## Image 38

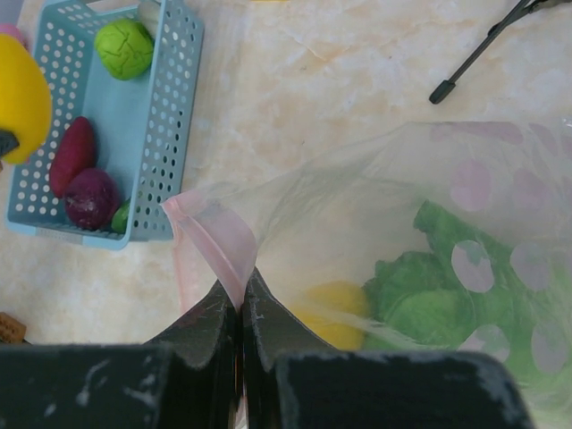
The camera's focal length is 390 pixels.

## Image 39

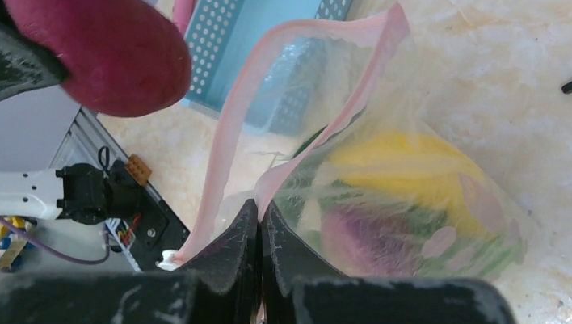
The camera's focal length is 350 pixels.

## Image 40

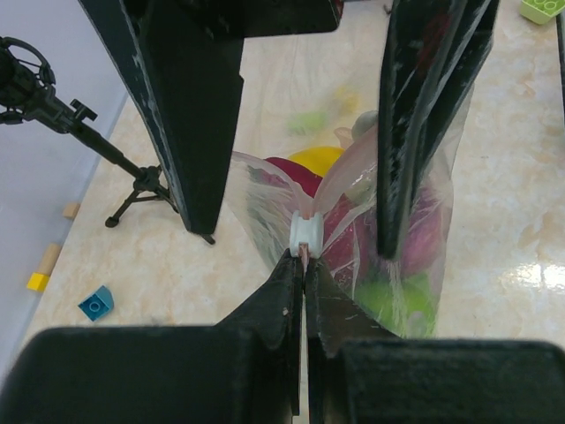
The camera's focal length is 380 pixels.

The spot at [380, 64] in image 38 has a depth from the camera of 38.3 cm.
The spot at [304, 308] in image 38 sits 37.7 cm from the camera.
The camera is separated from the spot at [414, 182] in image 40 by 10.5 cm.
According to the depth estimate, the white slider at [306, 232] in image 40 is 12.3 cm from the camera.
